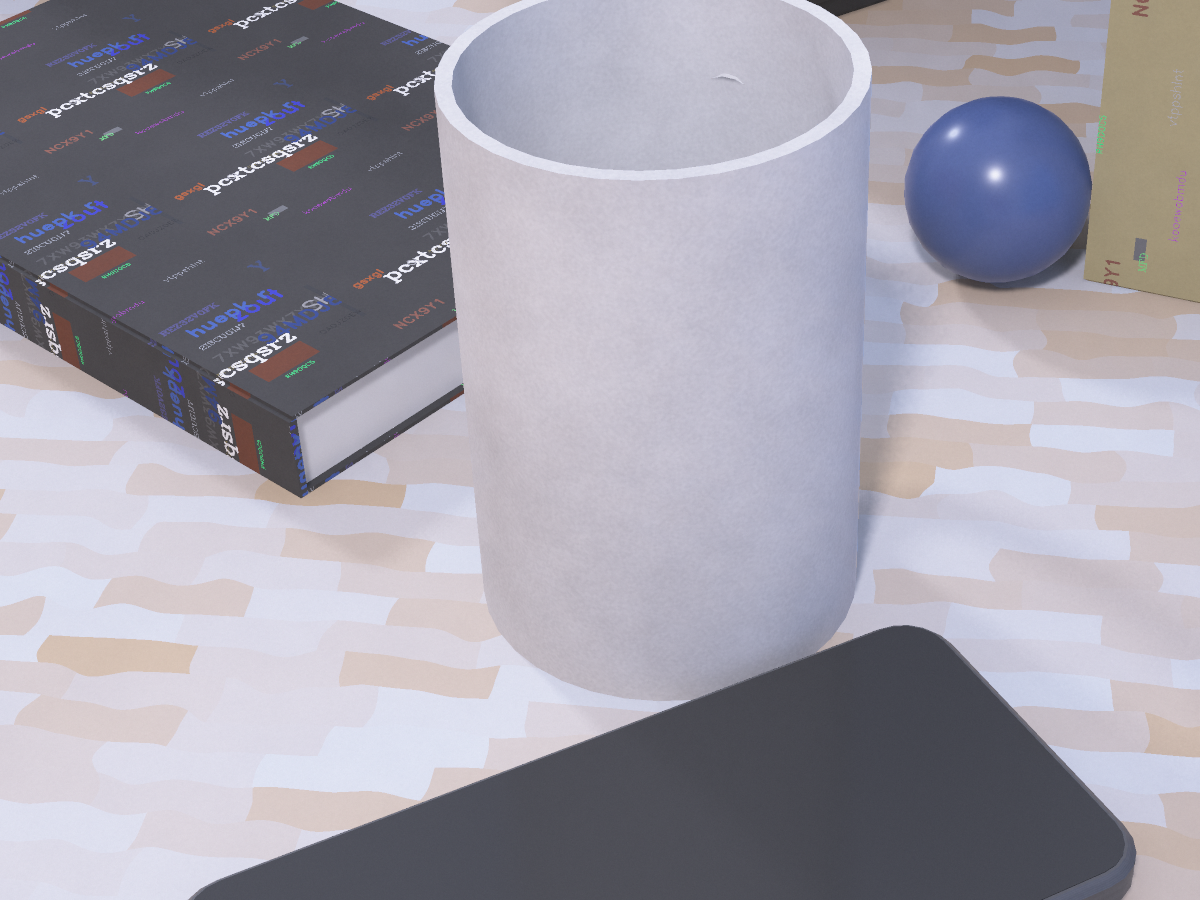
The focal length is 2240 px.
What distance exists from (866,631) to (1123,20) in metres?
0.151

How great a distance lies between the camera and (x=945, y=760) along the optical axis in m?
0.391

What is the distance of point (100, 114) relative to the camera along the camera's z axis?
570mm

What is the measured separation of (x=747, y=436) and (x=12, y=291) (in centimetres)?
21.3

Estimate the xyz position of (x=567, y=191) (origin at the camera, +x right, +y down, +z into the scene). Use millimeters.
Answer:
(-5, -41, 356)

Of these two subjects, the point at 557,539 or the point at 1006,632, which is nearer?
the point at 557,539

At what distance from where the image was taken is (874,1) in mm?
644

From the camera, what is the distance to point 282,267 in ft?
1.665

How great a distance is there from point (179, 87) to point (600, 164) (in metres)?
0.190

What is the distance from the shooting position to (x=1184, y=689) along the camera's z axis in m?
0.415

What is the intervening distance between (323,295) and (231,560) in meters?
0.071

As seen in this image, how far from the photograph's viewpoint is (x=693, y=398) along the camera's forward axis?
1.238 ft

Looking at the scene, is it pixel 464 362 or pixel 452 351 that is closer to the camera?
pixel 464 362

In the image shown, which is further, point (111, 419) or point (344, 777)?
point (111, 419)

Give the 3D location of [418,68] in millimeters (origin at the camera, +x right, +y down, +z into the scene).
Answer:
(-47, -99, 583)

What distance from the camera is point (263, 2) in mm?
619

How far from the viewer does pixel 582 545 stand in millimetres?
400

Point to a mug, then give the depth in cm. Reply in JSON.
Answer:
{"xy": [661, 330], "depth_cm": 36.9}
